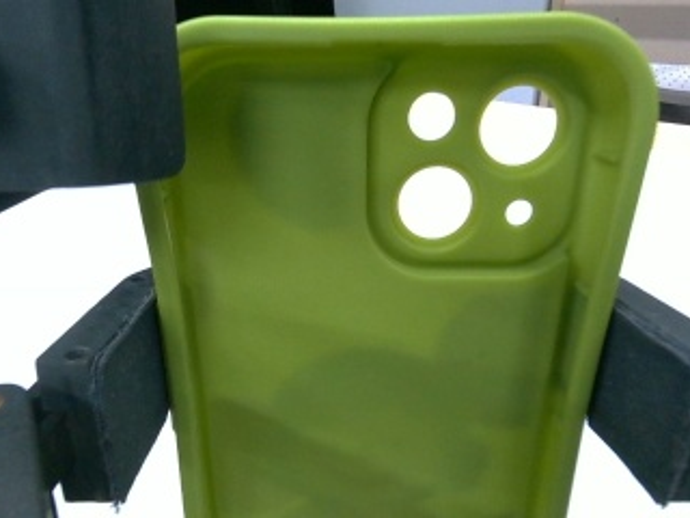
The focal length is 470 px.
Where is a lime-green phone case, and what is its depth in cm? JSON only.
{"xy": [382, 350], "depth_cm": 8.6}
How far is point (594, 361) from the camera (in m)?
0.079
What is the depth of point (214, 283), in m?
0.081
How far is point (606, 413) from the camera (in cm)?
8.1
